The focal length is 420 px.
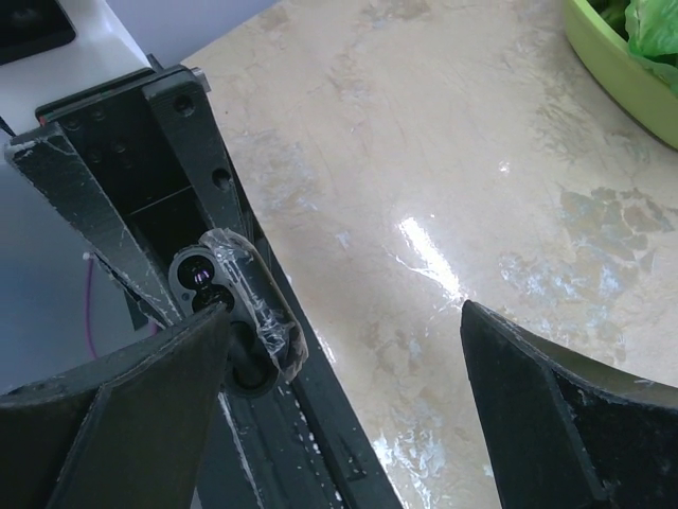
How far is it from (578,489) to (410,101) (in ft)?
1.50

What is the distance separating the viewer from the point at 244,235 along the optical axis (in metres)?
0.18

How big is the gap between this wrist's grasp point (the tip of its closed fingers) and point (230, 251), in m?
0.05

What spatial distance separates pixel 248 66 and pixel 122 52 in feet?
1.44

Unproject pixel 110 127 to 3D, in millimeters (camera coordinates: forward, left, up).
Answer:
(167, 96, 54)

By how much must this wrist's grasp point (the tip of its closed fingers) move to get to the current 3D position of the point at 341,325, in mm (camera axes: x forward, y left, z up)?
(239, 4, -42)

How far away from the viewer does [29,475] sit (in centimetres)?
5.9

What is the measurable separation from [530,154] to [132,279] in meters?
0.38

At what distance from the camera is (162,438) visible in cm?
9.5

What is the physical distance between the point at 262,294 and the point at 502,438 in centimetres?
9.2

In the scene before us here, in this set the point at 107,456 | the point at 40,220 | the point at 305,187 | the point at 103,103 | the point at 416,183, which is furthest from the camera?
the point at 40,220

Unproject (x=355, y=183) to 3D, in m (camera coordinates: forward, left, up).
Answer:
(0.446, -0.009, 0.082)

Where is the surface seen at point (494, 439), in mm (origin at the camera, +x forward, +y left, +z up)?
(114, -41, -49)

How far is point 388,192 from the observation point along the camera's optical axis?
431 millimetres

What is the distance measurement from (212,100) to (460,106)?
1.067ft

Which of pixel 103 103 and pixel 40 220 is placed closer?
pixel 103 103

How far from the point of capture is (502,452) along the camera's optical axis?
0.355ft

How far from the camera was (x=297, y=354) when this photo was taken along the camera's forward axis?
15.5cm

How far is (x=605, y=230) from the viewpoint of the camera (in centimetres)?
36.1

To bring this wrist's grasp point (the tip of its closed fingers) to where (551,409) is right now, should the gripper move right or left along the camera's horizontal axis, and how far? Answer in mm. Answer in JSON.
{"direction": "right", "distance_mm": 42}

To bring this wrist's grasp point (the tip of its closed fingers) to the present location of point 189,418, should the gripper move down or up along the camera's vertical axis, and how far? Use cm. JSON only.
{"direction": "down", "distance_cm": 2.4}

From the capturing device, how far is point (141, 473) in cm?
8.5

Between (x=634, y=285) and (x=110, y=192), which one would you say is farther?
(x=634, y=285)

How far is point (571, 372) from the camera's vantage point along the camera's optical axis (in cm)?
8.2

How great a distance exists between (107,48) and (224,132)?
14.75 inches

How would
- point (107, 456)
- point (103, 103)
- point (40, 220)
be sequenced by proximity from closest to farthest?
point (107, 456), point (103, 103), point (40, 220)

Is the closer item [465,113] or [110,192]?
[110,192]
